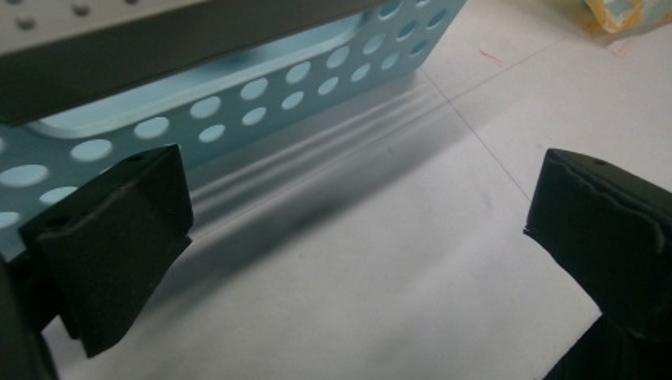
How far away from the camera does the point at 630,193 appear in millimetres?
63

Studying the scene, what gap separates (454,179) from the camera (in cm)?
14.7

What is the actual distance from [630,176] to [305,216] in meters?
0.094

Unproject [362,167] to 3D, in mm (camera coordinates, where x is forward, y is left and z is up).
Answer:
(141, -11, 9)

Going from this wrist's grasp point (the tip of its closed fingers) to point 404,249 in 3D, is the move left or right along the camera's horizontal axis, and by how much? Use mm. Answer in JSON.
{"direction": "right", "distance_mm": 22}

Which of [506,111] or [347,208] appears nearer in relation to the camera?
[347,208]

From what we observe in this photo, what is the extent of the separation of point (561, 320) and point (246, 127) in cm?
13.9

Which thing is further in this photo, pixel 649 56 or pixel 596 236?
pixel 649 56

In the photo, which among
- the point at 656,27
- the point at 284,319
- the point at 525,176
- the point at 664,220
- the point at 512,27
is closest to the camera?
the point at 664,220

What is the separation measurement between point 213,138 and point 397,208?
2.88 inches

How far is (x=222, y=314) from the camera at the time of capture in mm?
112

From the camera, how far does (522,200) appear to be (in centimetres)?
14.9

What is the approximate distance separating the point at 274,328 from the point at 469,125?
12.1 centimetres

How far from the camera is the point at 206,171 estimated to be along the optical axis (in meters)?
0.128

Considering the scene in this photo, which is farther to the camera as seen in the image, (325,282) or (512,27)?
(512,27)

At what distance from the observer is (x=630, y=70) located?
0.195 m

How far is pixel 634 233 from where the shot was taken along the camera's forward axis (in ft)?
0.198

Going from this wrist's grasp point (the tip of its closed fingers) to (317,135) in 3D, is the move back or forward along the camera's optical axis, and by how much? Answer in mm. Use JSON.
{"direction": "forward", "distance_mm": 35}

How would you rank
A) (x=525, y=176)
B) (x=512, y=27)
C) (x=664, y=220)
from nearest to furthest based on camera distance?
(x=664, y=220)
(x=525, y=176)
(x=512, y=27)

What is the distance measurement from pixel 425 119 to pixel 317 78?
62 mm

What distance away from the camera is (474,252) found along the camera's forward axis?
0.136m

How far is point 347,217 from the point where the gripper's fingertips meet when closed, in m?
0.029

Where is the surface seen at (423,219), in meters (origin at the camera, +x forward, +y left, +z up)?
(0.137, -0.035, -0.012)

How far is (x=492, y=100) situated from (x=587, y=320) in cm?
10.3

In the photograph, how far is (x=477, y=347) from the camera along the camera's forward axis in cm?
12.2

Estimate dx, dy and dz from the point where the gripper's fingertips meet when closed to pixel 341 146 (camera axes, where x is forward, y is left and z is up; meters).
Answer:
(0.035, 0.002, 0.014)

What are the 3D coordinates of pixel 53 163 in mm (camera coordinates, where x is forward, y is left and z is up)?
(80, 67, 6)
